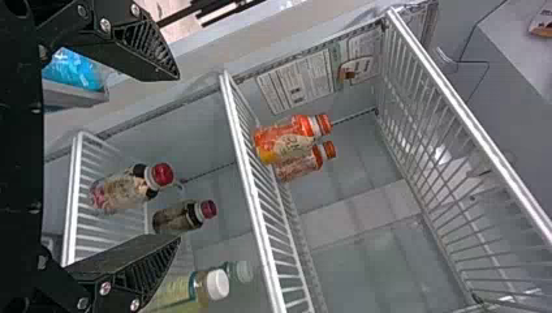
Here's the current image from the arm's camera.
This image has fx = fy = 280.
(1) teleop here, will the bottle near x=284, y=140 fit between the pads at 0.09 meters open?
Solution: Yes.
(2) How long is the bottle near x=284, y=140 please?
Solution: 0.125 meters, roughly.
